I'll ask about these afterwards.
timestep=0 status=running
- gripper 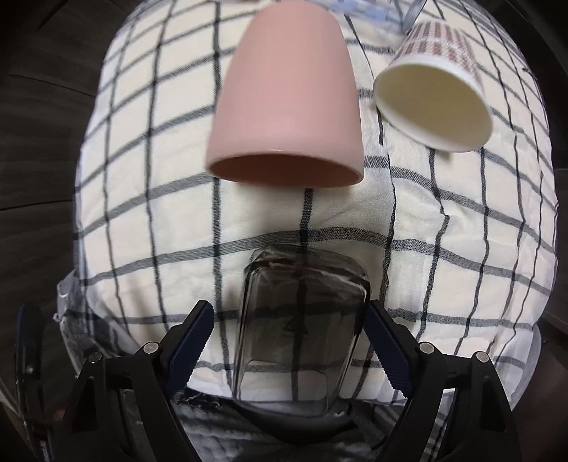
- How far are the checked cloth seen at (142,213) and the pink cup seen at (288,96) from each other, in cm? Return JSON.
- {"answer_cm": 14.6}
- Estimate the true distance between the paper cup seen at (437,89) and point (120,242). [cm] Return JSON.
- {"answer_cm": 25.3}
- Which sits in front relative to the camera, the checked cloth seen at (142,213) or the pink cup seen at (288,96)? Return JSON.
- {"answer": "pink cup"}
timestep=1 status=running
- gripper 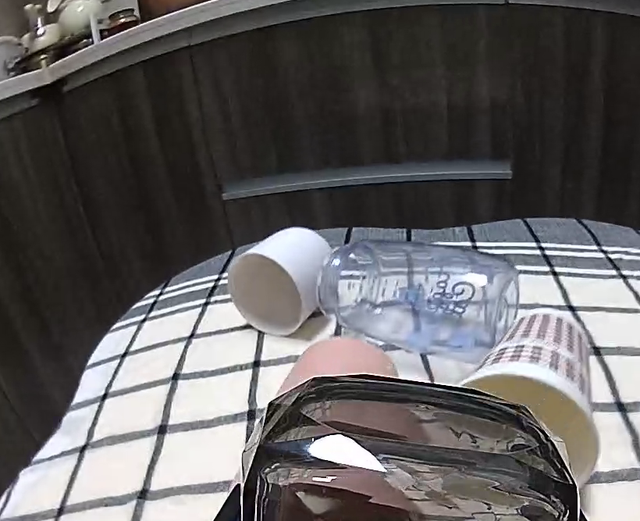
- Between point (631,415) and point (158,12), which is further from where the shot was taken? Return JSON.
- {"answer": "point (158,12)"}
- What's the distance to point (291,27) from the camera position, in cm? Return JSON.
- {"answer_cm": 83.4}
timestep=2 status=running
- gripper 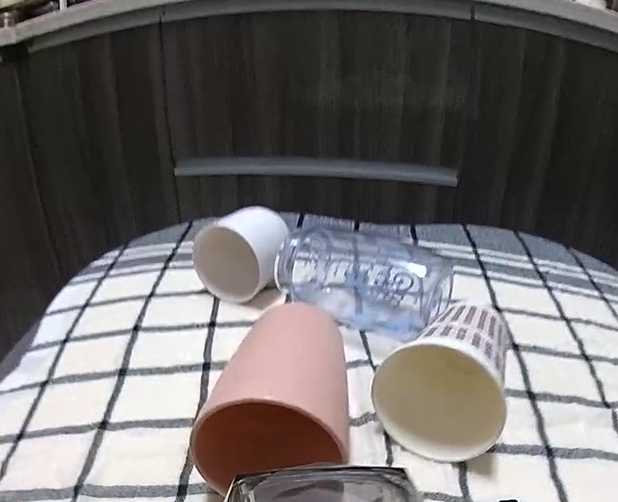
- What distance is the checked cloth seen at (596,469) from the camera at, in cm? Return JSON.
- {"answer_cm": 23.1}
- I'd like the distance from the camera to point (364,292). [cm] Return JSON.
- {"answer_cm": 37.6}
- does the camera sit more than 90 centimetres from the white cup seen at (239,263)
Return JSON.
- {"answer": false}
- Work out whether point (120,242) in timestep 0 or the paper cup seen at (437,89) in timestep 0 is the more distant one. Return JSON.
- {"answer": "point (120,242) in timestep 0"}
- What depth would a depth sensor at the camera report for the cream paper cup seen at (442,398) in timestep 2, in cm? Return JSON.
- {"answer_cm": 24.0}
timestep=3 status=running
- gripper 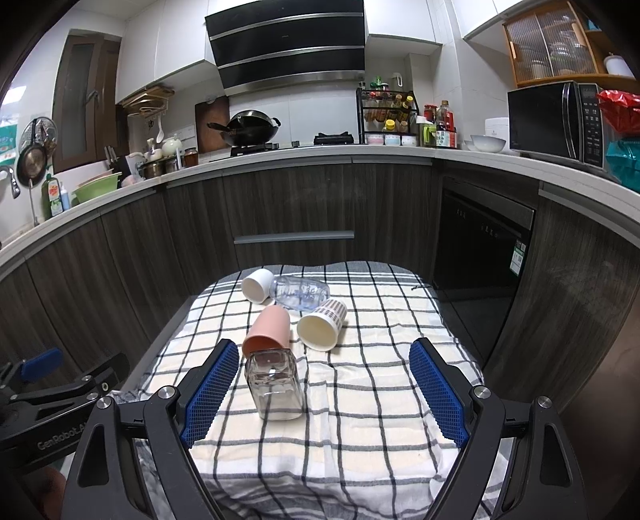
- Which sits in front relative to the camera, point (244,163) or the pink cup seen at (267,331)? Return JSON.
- {"answer": "pink cup seen at (267,331)"}
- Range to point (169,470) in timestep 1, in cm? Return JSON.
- {"answer_cm": 25.0}
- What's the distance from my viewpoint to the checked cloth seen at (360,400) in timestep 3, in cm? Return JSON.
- {"answer_cm": 32.0}
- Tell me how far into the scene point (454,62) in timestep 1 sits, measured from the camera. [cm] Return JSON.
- {"answer_cm": 80.5}
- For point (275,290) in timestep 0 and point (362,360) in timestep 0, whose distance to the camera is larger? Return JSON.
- {"answer": "point (362,360) in timestep 0"}
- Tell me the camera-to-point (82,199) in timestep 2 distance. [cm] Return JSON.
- {"answer_cm": 110.5}
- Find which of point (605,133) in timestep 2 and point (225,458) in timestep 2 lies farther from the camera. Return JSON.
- {"answer": "point (605,133) in timestep 2"}
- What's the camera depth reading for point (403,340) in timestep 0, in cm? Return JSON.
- {"answer_cm": 7.5}
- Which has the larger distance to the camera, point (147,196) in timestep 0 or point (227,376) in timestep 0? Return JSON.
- {"answer": "point (227,376) in timestep 0"}
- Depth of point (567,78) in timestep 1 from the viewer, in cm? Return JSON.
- {"answer_cm": 76.3}
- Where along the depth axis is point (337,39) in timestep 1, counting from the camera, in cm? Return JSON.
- {"answer_cm": 83.0}
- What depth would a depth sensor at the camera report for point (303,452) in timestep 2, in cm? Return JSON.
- {"answer_cm": 21.3}
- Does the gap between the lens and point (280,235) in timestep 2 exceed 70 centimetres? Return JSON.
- {"answer": false}
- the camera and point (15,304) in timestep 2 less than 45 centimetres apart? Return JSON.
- {"answer": false}
